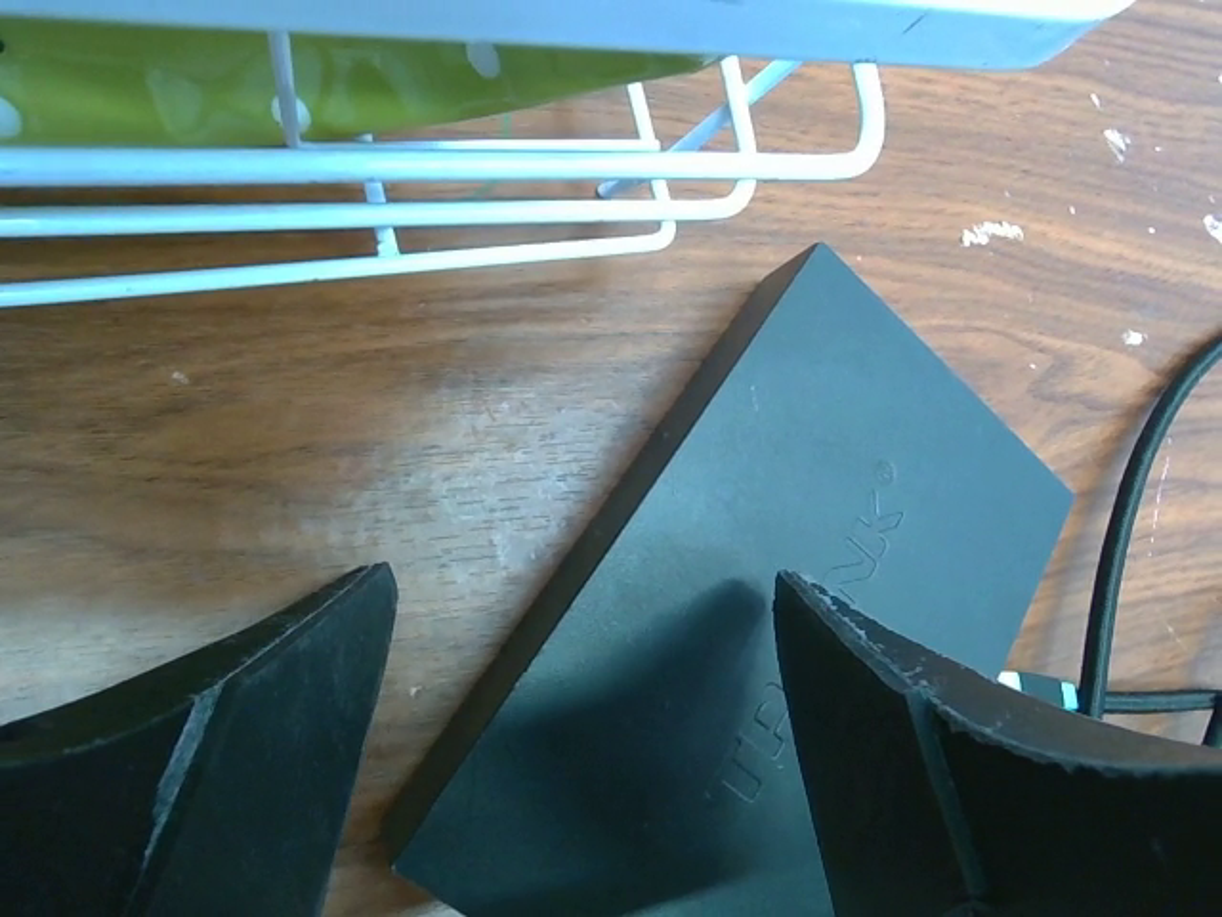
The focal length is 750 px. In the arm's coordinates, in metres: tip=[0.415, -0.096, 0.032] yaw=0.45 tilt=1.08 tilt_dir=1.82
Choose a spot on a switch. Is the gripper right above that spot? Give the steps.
Switch: pixel (802, 497)
Going straight down, the gripper lands at: (582, 587)
Offset right in the picture ≈ 0.048 m
Offset up in the picture ≈ 0.020 m
Picture right, in the arm's axes = (cos(yaw), sin(yaw)) = (cos(0.45), sin(0.45)) = (0.900, 0.435)
Picture up, in the arm's axes = (-sin(yaw), cos(yaw)) = (-0.435, 0.900)
Move = offset right × picture right + offset up × picture up = 0.048 × (0.900, 0.435) + 0.020 × (-0.435, 0.900) = (0.035, 0.039) m
Goal = tip + move = (0.415, -0.096) + (0.035, 0.039) = (0.450, -0.057) m
Length of the move = √(0.035² + 0.039²) = 0.052 m
Lined up (within 0.02 m)? 0.052 ≥ 0.02, so no
